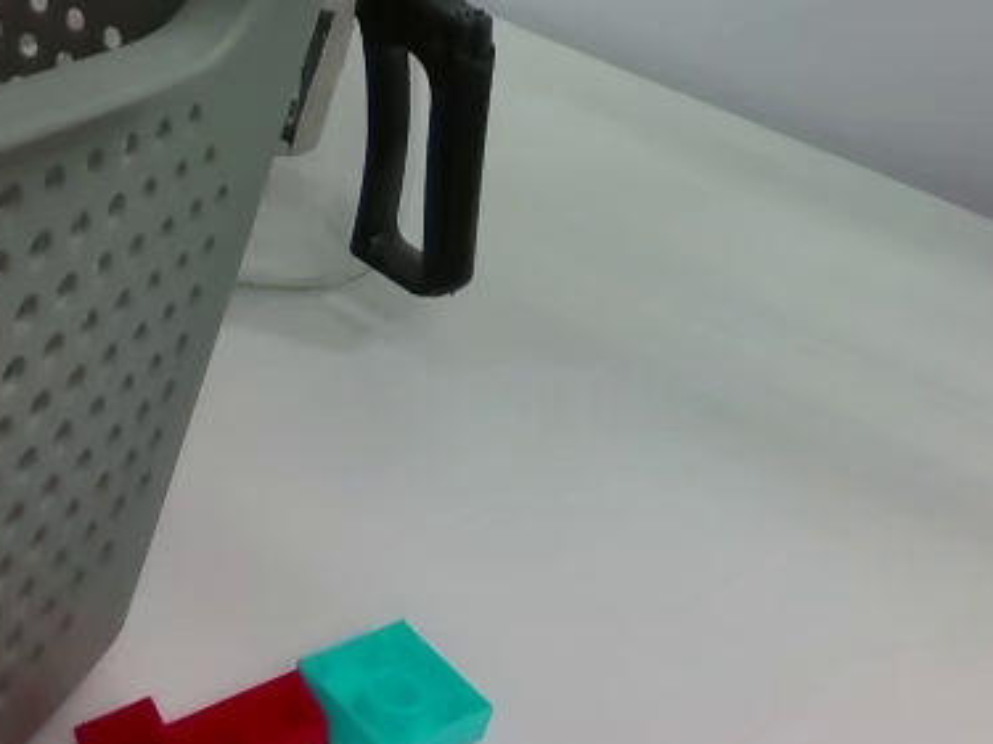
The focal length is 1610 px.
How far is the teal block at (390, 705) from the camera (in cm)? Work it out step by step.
Actual span ≈ 3.2 cm
Opposite edges: (329, 730), (460, 678)
Apparent span = √((460 - 329)² + (730 - 678)²) = 141 px
Distance from the camera = focal length · actual span / apparent span = 1610 · 3.2 / 141 = 36.5 cm
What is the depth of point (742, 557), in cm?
46.4
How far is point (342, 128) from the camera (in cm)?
67.0
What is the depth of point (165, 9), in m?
0.34
